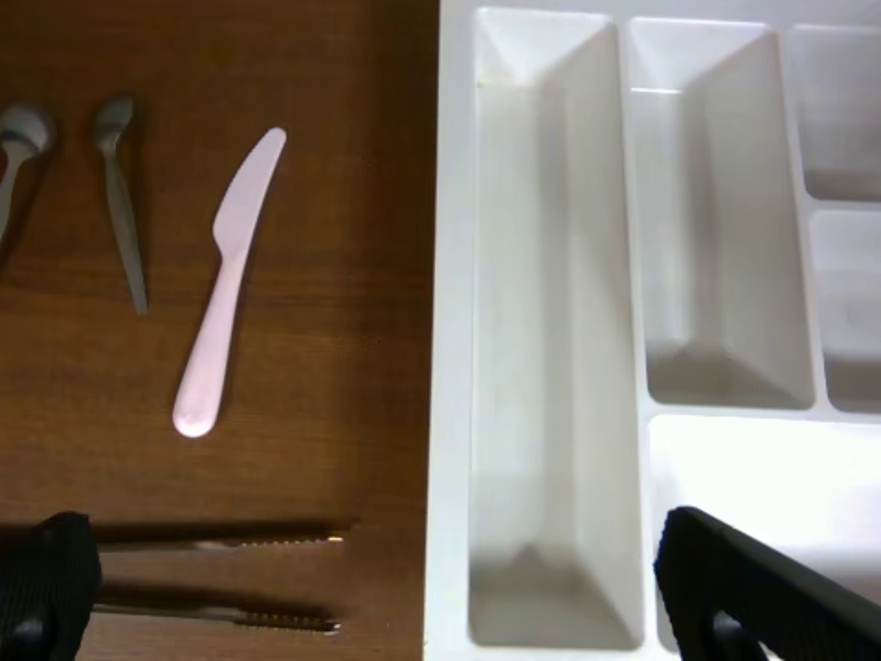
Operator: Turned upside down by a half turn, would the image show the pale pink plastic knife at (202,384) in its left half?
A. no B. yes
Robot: A. no
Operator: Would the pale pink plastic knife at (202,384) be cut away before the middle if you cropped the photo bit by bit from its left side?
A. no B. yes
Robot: B. yes
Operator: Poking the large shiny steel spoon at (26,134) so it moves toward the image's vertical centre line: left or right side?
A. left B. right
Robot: A. left
